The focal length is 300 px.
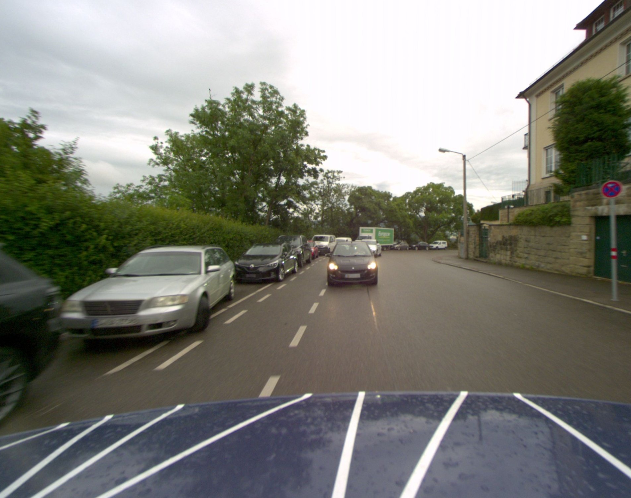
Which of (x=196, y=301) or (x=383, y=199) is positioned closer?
(x=196, y=301)

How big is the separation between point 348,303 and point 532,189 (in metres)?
20.2

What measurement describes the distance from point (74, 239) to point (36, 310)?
5.87 m

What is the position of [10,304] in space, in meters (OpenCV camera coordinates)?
(-2.75, 0.50, 3.30)

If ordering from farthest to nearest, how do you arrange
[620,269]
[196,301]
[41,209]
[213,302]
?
1. [620,269]
2. [41,209]
3. [213,302]
4. [196,301]

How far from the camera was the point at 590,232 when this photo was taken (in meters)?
9.28

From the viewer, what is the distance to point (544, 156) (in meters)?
18.7

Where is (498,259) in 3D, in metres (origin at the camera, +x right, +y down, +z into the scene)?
(10.68, 0.60, 16.14)

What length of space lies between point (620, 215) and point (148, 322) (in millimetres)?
12479

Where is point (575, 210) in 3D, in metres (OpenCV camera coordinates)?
(9.81, -1.45, 9.95)

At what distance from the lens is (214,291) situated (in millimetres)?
6589

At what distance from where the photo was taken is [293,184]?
2743cm

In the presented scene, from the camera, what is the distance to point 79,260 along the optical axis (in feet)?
28.0

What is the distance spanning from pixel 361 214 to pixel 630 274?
4448 centimetres

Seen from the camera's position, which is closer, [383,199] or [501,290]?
[501,290]

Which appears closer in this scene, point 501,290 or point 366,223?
point 501,290

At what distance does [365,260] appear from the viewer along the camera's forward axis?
1037 cm

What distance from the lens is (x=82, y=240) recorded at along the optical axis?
8.46 m

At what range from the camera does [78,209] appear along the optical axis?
28.0ft

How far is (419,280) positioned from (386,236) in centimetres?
3356

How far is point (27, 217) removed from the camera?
24.3 ft

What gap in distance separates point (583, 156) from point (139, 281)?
14.7 meters

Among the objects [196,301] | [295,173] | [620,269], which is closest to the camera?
[196,301]
